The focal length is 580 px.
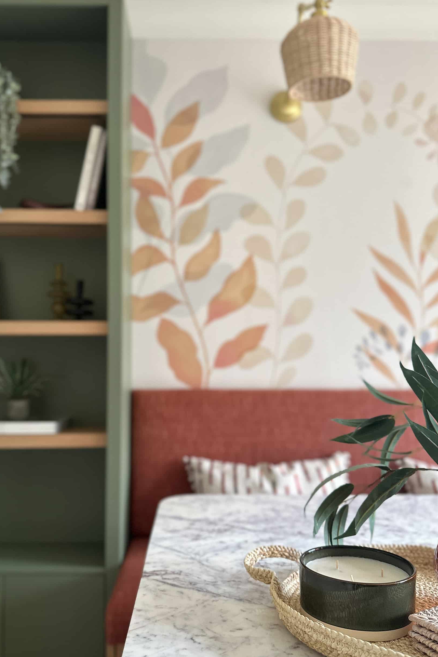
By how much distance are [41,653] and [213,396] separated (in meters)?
1.01

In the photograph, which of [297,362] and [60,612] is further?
[297,362]

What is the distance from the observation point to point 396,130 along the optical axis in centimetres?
234

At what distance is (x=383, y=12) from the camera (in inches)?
92.1

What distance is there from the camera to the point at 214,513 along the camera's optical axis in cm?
144

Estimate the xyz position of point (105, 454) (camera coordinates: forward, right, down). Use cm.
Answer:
(214, -42, 47)

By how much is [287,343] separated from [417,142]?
97cm

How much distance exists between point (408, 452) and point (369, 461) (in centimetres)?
107

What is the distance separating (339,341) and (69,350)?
1.06 metres

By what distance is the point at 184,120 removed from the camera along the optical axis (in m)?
2.31

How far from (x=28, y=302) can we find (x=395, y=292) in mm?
1444

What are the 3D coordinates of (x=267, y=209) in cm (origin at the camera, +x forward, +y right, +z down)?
(230, 19, -47)

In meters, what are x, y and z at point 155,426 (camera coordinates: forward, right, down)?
(2.13, -0.24, 0.36)

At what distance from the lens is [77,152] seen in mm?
2281

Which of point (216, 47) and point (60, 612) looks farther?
point (216, 47)

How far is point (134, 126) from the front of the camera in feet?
7.56

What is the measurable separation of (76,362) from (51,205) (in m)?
0.60

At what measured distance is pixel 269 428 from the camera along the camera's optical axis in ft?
7.06

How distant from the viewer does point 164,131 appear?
90.7 inches

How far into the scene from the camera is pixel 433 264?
2327 millimetres
